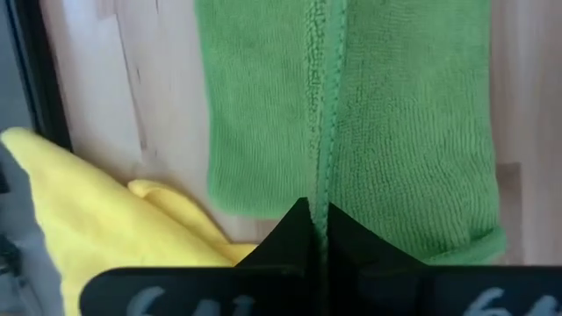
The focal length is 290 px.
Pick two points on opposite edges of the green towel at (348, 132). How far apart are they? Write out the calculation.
Real span ≈ 15.9 cm
Opposite edges: (212, 132), (489, 132)
Span in the image = 489 - 212 = 277 px
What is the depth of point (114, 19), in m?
0.22
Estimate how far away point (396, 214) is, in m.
0.15
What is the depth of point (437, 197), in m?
0.14
